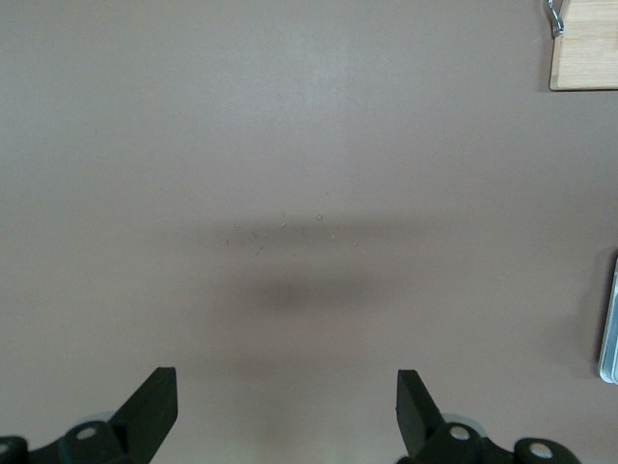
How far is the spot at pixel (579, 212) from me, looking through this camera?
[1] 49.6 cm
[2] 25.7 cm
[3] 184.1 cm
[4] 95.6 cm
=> [1]
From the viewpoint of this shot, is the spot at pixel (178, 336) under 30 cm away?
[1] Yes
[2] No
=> [2]
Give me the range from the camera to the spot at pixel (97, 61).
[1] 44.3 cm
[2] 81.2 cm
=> [1]
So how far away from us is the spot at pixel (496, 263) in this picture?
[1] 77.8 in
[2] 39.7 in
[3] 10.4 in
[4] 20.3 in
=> [4]
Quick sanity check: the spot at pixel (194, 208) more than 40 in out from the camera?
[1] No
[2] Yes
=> [1]
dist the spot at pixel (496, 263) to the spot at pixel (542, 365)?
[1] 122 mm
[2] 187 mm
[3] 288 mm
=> [2]
